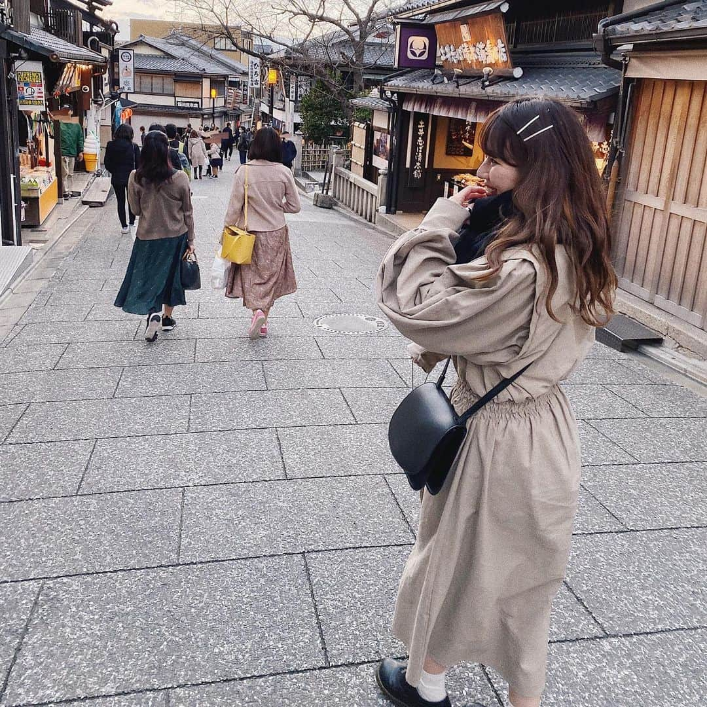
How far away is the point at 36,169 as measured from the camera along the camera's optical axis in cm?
1502

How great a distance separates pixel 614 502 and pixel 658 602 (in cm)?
100

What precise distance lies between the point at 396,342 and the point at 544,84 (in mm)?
5540

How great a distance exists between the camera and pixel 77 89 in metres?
22.6

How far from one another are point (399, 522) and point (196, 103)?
5357 centimetres

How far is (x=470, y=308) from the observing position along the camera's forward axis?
210cm

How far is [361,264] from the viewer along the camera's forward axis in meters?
12.4

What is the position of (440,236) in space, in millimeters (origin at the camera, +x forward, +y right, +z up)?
(2246, 276, 368)

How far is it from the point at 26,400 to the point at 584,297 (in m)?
4.93

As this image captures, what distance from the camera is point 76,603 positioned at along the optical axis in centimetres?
330

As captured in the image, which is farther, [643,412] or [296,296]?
[296,296]

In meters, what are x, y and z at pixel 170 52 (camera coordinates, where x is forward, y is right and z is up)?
(53.03, -13.62, 22.44)

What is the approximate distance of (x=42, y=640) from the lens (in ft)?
10.00

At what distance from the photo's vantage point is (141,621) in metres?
3.18

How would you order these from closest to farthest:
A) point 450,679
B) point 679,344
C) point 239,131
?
point 450,679
point 679,344
point 239,131

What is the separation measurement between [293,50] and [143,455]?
89.4 ft

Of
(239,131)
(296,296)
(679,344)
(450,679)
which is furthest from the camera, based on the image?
(239,131)

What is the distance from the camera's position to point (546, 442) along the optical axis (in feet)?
7.64

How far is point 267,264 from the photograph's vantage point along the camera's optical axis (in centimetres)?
735

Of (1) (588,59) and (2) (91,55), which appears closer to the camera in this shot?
(1) (588,59)

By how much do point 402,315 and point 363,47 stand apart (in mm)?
27556

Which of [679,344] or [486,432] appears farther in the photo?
[679,344]

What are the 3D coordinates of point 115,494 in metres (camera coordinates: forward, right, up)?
(4.30, -1.44, -0.85)
